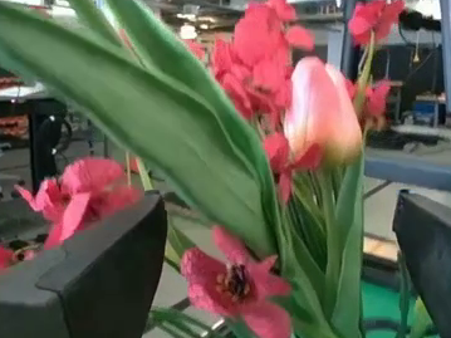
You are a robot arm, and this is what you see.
1. Looking at the gripper, is the pale pink tulip bud off to its left or its right?
(1) right (2) left
(1)
2. The pale pink tulip bud: how far above or below the gripper axis, as the wrist camera sees it?
up 0.012 meters
3. Could you estimate how far the pale pink tulip bud is from the camera?
(1) 0.155 meters (2) 0.106 meters (3) 0.229 meters
(1)
